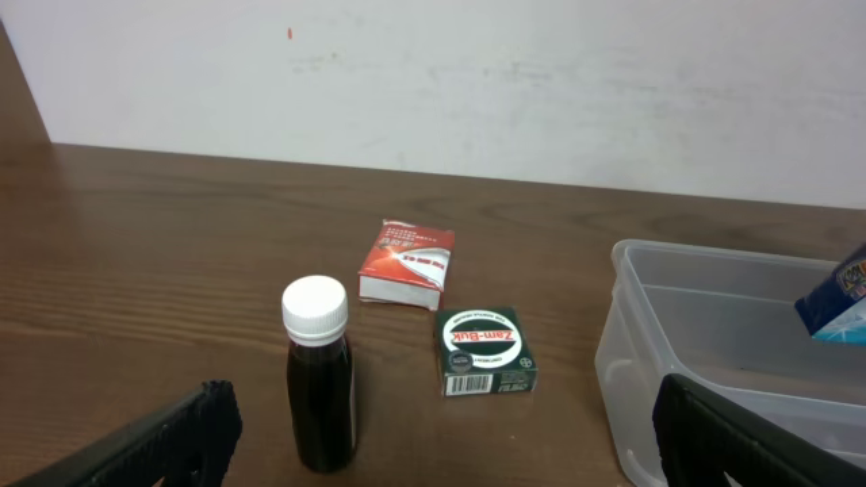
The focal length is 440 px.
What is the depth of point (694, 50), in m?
0.52
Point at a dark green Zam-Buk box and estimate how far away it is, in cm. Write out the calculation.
Pixel: (485, 357)
Edge pixels: (439, 353), (528, 348)
Size in the image = √((528 - 439)² + (353 - 348)²) = 89 px
Real size ≈ 6.2 cm
Distance = focal length · real size / size in the image = 440 · 6.2 / 89 = 30.7 cm
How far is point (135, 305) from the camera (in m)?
0.35
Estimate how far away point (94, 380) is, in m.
0.29
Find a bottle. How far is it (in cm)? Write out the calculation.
Pixel: (320, 369)
Edge pixels: (286, 376), (354, 371)
Size in the image = √((354 - 286)² + (376 - 371)²) = 68 px
Real size ≈ 3.3 cm
Distance = focal length · real size / size in the image = 440 · 3.3 / 68 = 21.4 cm
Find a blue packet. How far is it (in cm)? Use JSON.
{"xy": [831, 310], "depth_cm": 26.5}
